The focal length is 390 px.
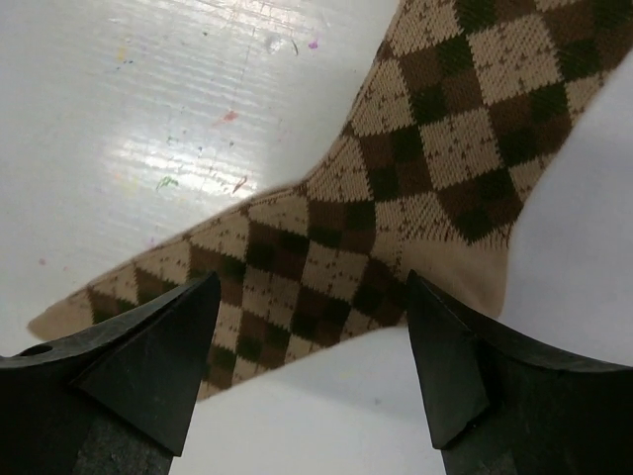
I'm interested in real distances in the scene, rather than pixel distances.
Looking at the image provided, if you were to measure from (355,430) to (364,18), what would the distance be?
0.191 meters

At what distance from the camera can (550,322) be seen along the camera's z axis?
17.1 cm

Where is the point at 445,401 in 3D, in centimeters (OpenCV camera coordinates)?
(3.1, 4.2, 9.9)

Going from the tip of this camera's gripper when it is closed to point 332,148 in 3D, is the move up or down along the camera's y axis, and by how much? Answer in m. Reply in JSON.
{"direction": "up", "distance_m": 0.052}

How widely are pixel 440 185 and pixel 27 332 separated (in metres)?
0.217

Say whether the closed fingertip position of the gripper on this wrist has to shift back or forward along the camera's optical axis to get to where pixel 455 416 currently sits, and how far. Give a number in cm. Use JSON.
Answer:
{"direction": "back", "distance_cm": 5.8}

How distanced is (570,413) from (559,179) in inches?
4.88

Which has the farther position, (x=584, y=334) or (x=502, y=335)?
(x=584, y=334)

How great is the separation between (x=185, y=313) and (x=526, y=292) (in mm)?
139

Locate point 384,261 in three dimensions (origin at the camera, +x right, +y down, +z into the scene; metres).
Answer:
(0.025, 0.011, 0.162)

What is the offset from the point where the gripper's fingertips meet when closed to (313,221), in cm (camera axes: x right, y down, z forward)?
(0.1, -2.4, 1.1)

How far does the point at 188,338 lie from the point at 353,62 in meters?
0.111

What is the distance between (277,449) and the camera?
8.34 inches

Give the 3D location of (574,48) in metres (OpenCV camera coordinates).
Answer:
(0.086, -0.064, 0.132)

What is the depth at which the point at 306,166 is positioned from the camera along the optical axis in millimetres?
158

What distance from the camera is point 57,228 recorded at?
6.99 inches

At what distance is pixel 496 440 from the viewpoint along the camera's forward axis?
0.231 ft

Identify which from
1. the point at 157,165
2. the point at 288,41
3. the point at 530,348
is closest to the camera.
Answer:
the point at 530,348

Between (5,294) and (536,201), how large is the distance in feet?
0.825

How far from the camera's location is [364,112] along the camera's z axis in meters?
0.146

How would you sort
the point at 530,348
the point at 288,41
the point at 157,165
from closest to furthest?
the point at 530,348, the point at 288,41, the point at 157,165

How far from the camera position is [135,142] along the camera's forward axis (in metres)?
0.160

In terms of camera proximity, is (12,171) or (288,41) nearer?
(288,41)

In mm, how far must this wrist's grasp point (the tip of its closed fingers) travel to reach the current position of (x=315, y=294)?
25

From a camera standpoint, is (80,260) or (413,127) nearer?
(413,127)

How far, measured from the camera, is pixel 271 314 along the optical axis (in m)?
0.179

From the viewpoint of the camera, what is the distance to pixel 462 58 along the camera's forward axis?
0.446 ft
